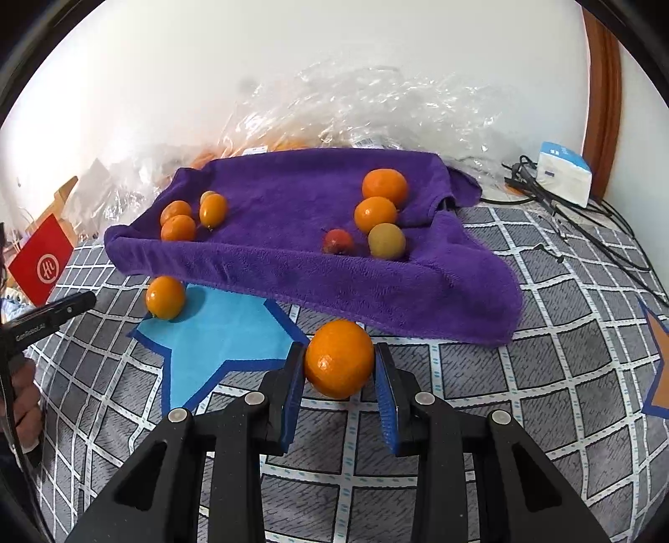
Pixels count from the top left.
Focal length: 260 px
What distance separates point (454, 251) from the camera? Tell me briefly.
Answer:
12.9 cm, roughly.
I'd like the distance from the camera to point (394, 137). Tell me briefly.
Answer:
Looks like 29.2 cm.
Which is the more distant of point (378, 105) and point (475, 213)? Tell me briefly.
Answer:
Point (378, 105) is the more distant one.
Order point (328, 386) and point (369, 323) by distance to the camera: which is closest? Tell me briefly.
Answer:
Should be point (328, 386).
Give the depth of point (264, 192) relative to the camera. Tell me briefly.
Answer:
Maybe 28.6 cm.
